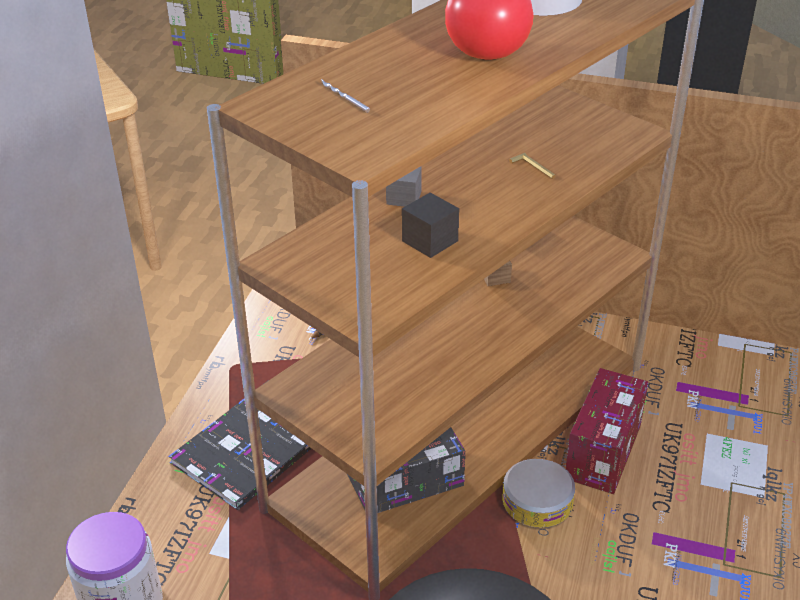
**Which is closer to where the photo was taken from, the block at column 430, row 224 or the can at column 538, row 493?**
block

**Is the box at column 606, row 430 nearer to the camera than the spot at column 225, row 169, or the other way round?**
spot at column 225, row 169

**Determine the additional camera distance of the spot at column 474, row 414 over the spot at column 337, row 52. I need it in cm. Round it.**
36

